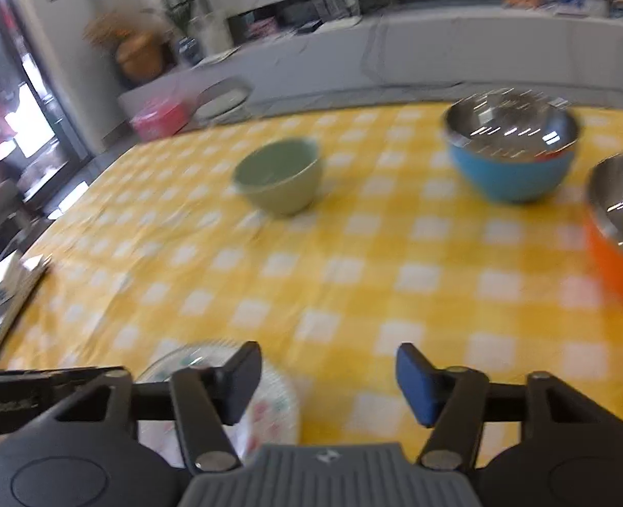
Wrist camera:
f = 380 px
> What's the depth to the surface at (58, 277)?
about 0.482 m
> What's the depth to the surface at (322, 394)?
about 0.244 m
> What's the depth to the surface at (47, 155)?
about 2.782 m
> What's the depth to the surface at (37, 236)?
about 1.497 m
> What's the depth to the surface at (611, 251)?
about 0.176 m
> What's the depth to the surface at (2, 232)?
about 1.591 m
